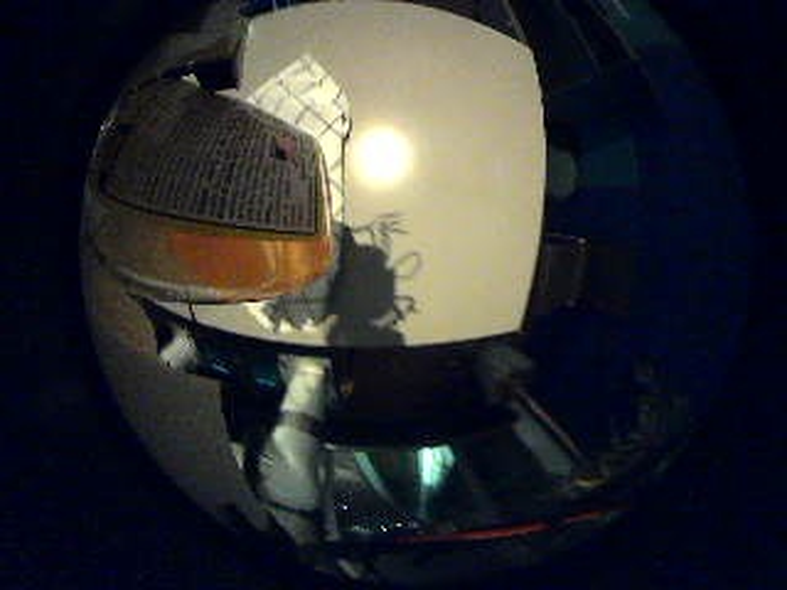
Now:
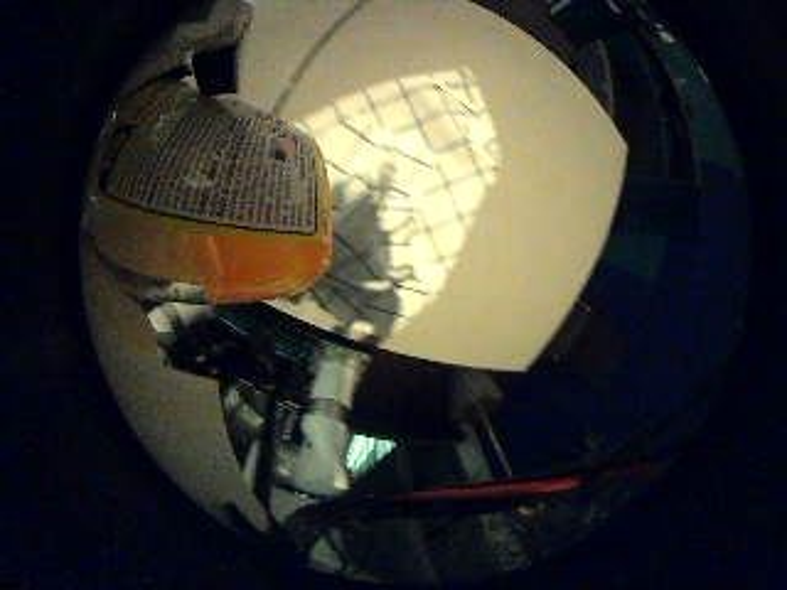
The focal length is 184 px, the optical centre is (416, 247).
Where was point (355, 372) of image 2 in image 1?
[323, 381]
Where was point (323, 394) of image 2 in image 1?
[292, 406]
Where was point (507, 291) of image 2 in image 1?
[431, 236]
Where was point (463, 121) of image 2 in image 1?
[307, 96]
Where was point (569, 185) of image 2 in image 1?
[459, 100]
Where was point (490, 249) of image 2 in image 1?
[383, 197]
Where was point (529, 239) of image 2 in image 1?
[429, 170]
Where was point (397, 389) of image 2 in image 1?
[426, 393]
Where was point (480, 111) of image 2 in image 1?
[322, 80]
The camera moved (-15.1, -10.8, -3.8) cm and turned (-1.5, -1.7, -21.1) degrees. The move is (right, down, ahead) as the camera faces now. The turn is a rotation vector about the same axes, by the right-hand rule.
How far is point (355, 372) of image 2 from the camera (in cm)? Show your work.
Same point in image 1: (323, 381)
Lens distortion: too large to triangulate
Depth: about 39.2 cm
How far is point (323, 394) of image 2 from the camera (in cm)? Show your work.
Same point in image 1: (292, 406)
Lens distortion: too large to triangulate
Depth: about 29.8 cm
